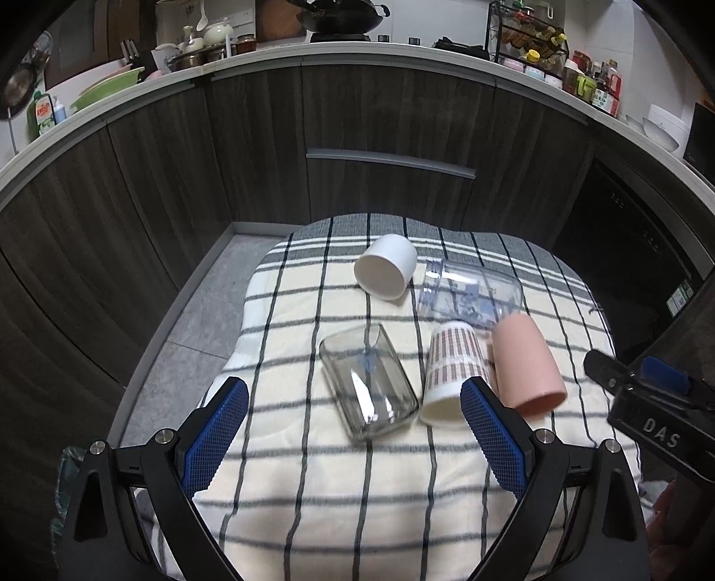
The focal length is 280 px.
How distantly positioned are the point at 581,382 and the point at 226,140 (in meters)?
1.213

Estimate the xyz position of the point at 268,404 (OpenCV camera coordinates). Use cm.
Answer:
(-8.7, 10.3, 25.7)

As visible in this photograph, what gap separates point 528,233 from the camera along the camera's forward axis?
0.910m

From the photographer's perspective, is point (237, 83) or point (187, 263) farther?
point (187, 263)

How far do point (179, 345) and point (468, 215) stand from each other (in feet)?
3.813

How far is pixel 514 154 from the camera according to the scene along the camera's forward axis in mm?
698

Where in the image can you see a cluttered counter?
(357, 48)

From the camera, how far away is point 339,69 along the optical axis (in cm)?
60.4

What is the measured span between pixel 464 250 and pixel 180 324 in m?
0.978

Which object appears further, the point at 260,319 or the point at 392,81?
the point at 392,81

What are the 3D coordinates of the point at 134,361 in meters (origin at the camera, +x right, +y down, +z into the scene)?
(-0.702, 0.188, 0.654)

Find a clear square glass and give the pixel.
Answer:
[368,380]

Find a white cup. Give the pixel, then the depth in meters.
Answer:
[386, 270], 0.316 meters

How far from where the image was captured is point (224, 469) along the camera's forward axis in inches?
8.16

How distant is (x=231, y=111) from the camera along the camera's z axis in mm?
730

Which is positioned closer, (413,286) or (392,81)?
(413,286)

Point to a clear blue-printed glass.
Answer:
(471, 293)

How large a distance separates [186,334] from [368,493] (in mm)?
916

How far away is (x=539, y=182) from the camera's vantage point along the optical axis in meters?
0.738

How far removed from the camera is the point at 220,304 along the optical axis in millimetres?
963

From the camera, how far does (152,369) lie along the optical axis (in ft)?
2.498

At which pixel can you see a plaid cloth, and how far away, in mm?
(312, 491), 203 mm
